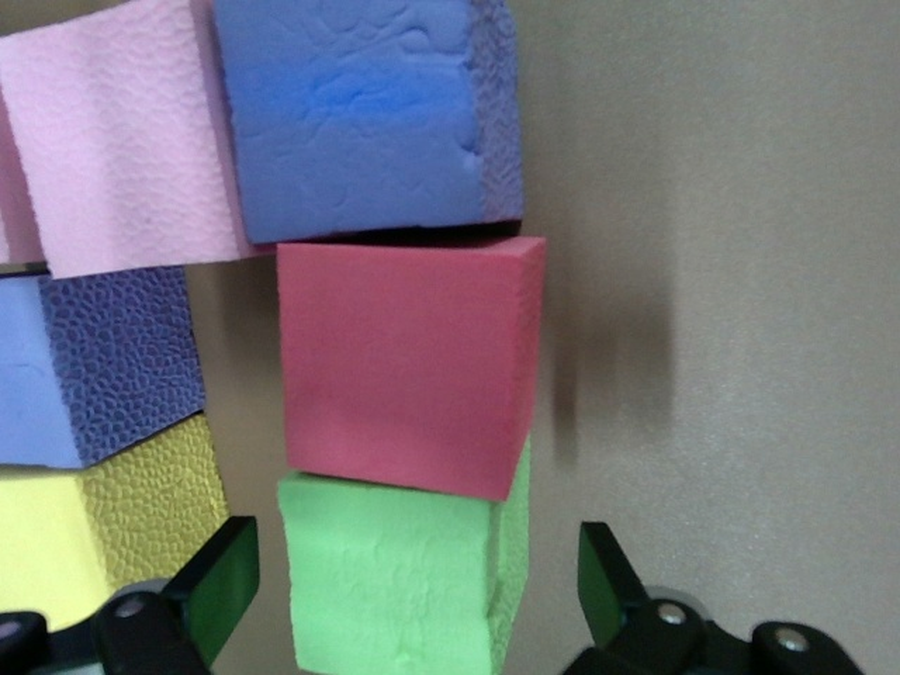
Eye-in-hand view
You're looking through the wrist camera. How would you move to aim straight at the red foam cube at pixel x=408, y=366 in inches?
left by 0.0in; up by 2.4in
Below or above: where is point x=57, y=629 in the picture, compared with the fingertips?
below
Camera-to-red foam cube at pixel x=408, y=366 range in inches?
5.0in
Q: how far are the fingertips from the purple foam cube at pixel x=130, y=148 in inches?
5.2in
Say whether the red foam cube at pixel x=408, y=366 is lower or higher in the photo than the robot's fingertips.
higher
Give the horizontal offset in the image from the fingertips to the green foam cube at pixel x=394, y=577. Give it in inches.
left by 0.2in
